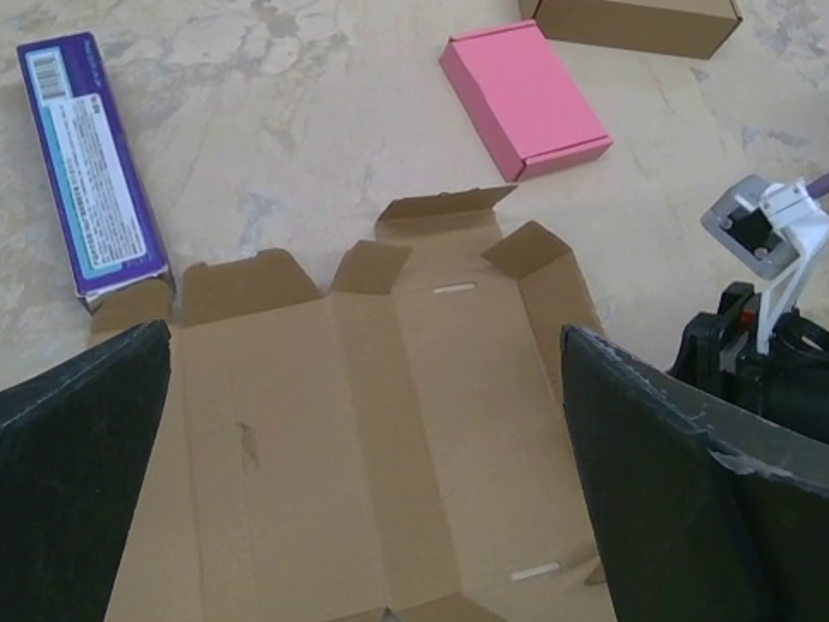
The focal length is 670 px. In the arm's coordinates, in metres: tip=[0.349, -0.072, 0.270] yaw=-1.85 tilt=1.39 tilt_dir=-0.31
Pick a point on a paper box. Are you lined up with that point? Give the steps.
Paper box: at (363, 461)
Spot straight below the gripper: (301, 513)
Error right in the picture ≈ 0.033 m
Error up in the picture ≈ 0.028 m
Picture right, in the arm's axes = (cos(yaw), sin(yaw)) = (cos(-1.85), sin(-1.85)) = (-0.276, -0.961)
Picture up, in the arm's axes = (-sin(yaw), cos(yaw)) = (0.961, -0.276)
Move = error right × picture right + error up × picture up = 0.033 × (-0.276, -0.961) + 0.028 × (0.961, -0.276) = (0.018, -0.039) m
Goal = tip + move = (0.349, -0.072) + (0.018, -0.039) = (0.367, -0.111) m
Distance to move = √(0.018² + (-0.039)²) = 0.043 m
Lined up (within 0.02 m)? 0.043 ≥ 0.02, so no
